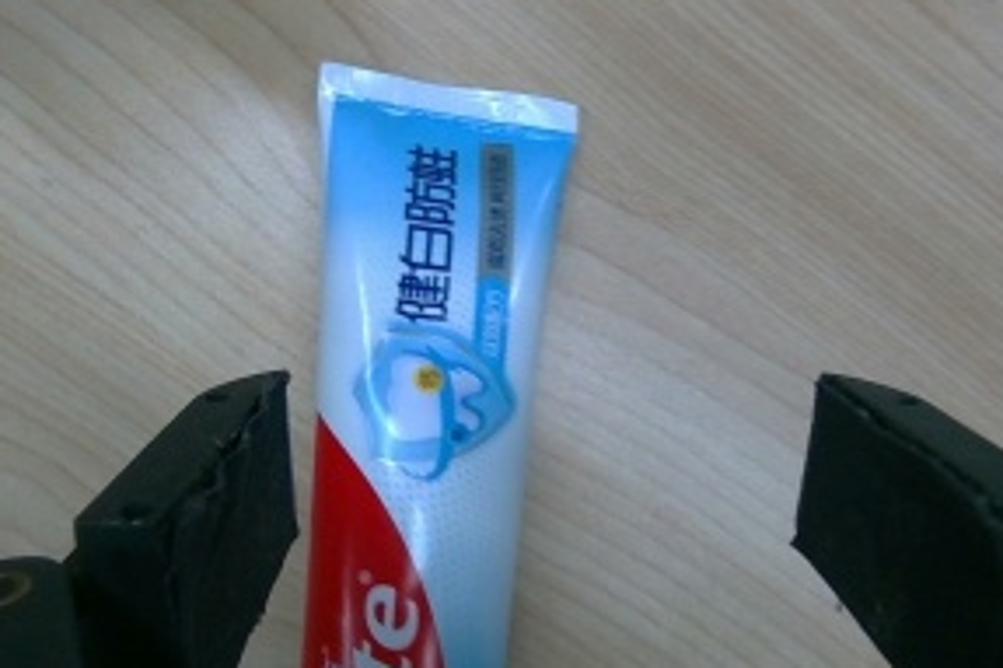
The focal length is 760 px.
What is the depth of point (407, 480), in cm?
14.2
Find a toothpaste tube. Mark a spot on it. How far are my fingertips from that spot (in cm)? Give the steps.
Where the fingertips would meet: at (541, 414), depth: about 11.2 cm
Toothpaste tube: at (449, 155), depth: about 16.6 cm
Forward = object depth - fingertip depth = 16.6 - 11.2 = 5.4 cm
Right of the fingertips: about -1.6 cm
Down from the fingertips: about -5.3 cm
Total distance = sqrt(forward^2 + right^2 + down^2) = sqrt(5.4^2 + (-1.6)^2 + (-5.3)^2) = 7.7 cm
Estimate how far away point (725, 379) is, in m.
0.178
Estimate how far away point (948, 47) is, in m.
0.190
